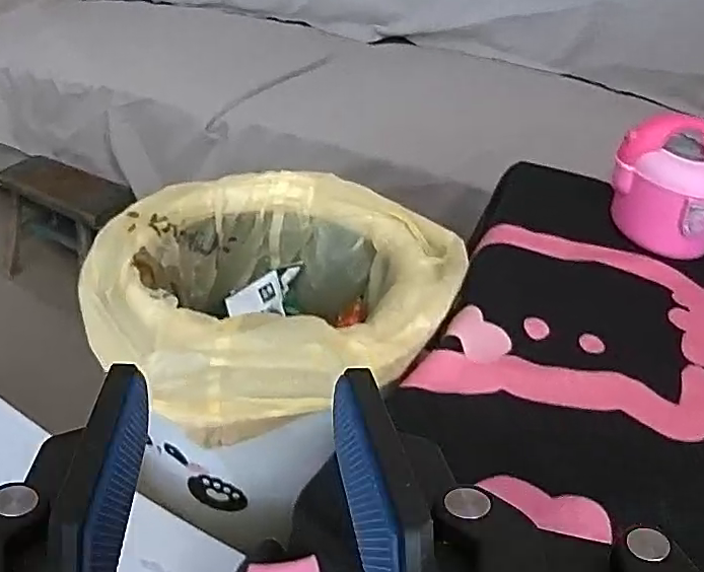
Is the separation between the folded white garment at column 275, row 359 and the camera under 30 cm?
This photo doesn't show any folded white garment.
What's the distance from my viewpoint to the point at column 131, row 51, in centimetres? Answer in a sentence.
Looking through the camera, the point at column 131, row 51 is about 118.6 cm away.
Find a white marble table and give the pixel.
I don't see the white marble table anywhere in the frame.
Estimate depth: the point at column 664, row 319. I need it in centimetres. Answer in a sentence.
The camera is separated from the point at column 664, row 319 by 44.4 cm.
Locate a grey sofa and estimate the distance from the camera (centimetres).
column 337, row 62, 120.3 cm
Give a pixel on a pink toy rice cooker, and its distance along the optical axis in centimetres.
column 677, row 194, 47.4 cm
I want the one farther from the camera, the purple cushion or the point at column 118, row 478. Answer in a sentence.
This photo doesn't show any purple cushion.
